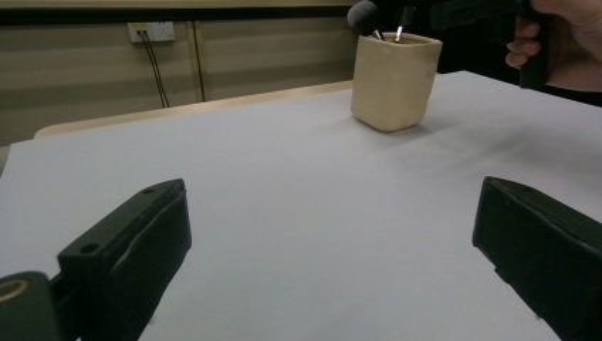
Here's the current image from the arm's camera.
### In this picture, how far from the camera is the surface at (185, 168)?
1) 31.4 centimeters
2) 143.1 centimeters
3) 67.0 centimeters
1)

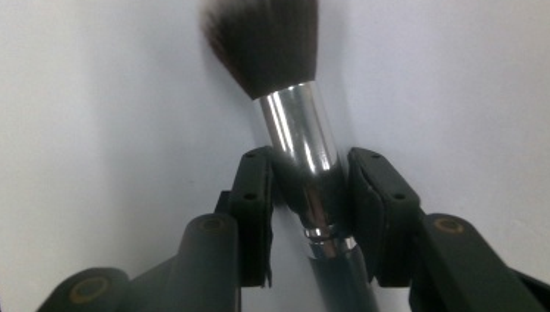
### In this picture, how far from the camera is the surface at (522, 8)?
1) 14.6 centimeters
2) 32.9 centimeters
3) 9.7 centimeters
4) 21.9 centimeters
3)

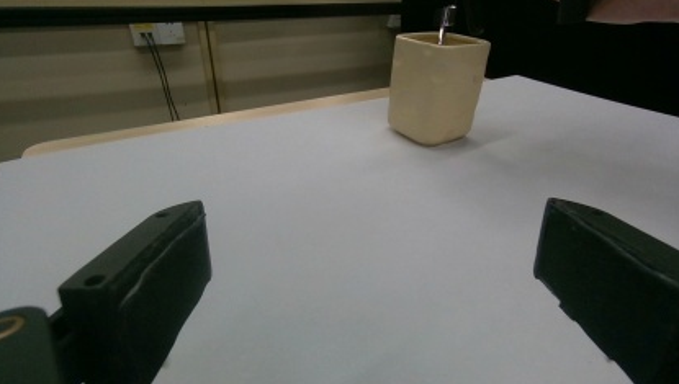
### In this picture, how far from the camera is the surface at (2, 149)?
1) 220.2 centimeters
2) 116.3 centimeters
3) 32.4 centimeters
4) 61.4 centimeters
2)

